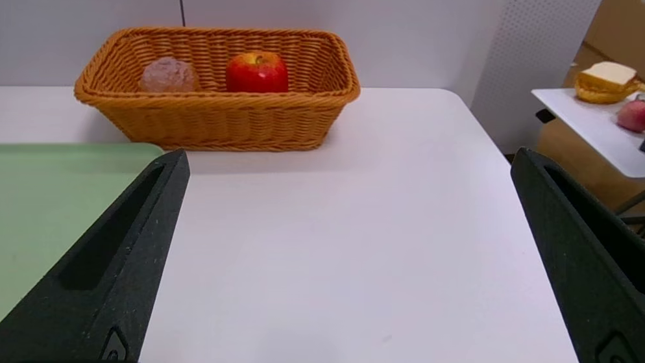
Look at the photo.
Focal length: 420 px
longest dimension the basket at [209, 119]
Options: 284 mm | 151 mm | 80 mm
284 mm
